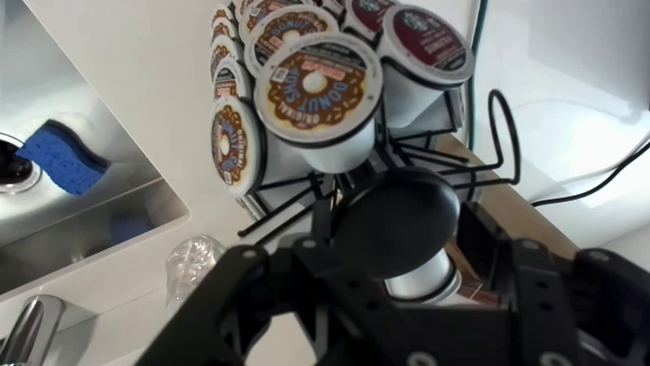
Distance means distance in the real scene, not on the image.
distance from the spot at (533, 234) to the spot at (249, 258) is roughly thirty-three centimetres
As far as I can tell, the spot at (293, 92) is sixteen centimetres from the camera.
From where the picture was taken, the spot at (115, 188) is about sixty-eight centimetres away.
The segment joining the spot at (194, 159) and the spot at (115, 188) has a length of twenty-eight centimetres.
